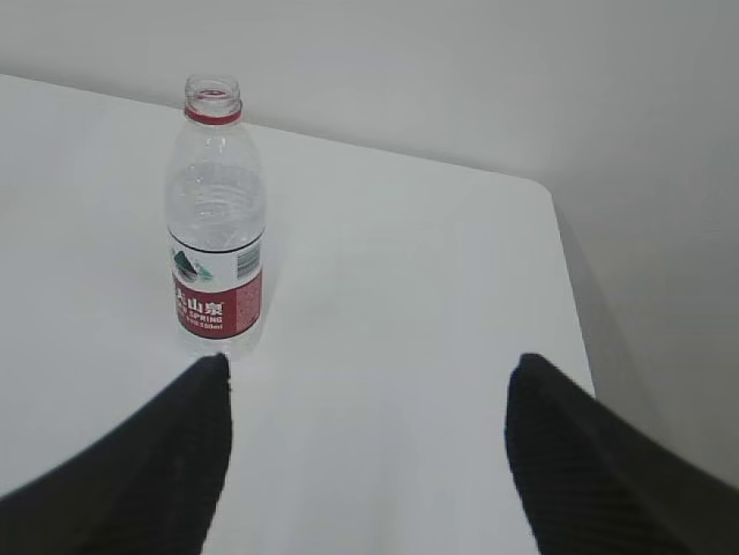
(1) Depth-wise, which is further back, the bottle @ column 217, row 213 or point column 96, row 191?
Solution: Point column 96, row 191
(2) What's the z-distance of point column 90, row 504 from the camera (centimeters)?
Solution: 6.9 cm
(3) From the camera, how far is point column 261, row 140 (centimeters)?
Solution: 67.2 cm
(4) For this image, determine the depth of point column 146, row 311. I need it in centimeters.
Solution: 47.0 cm
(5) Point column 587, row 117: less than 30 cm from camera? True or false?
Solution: False
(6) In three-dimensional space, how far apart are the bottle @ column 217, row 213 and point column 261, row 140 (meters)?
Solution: 0.347 m
